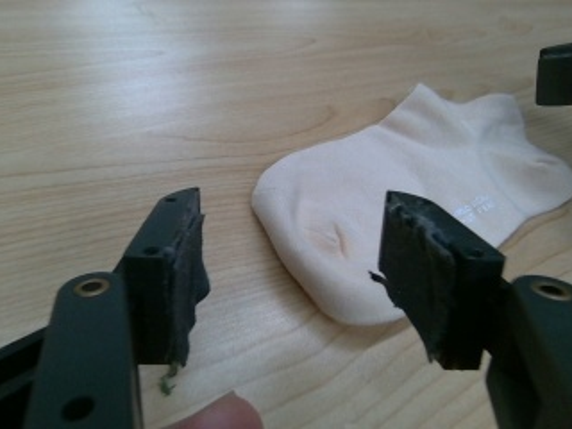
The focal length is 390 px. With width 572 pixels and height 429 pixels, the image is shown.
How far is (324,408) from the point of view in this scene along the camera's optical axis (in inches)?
4.66

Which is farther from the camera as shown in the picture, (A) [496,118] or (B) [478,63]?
(B) [478,63]

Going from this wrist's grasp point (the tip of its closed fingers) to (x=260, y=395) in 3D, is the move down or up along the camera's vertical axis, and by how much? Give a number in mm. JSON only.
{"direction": "down", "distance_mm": 47}

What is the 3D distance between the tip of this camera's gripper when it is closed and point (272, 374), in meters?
0.043

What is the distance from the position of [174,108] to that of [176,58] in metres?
0.039

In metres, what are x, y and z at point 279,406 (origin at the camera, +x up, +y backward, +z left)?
(-0.057, -0.115, 0.002)

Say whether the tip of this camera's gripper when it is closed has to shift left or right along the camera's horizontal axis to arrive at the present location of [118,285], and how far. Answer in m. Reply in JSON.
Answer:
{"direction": "left", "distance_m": 0.031}

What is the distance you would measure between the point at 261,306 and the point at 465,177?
0.129m

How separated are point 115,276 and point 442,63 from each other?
26.8cm

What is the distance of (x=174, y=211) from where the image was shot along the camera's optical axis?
89 mm

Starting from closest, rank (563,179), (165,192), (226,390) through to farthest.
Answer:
(226,390), (165,192), (563,179)

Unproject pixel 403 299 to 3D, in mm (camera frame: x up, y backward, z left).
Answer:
(-20, -94, -27)

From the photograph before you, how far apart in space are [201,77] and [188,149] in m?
0.051

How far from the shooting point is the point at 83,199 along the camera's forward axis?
135 mm

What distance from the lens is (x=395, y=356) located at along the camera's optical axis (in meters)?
0.135

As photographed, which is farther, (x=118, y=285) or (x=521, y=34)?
(x=521, y=34)

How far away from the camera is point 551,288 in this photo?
0.070 metres

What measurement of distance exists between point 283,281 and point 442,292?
71 millimetres

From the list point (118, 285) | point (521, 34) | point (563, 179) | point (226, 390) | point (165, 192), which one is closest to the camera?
point (118, 285)

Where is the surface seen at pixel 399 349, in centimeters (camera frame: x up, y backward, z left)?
(-4.7, -13.7, -3.9)

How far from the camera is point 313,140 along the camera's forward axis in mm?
188

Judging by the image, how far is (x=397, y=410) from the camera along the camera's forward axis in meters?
0.125

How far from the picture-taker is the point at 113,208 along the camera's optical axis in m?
0.137

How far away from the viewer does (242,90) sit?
19.6 centimetres

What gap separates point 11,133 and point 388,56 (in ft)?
0.719

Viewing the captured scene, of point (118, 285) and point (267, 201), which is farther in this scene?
point (267, 201)

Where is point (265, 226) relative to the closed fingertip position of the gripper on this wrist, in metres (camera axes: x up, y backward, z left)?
(0.003, -0.036, 0.008)
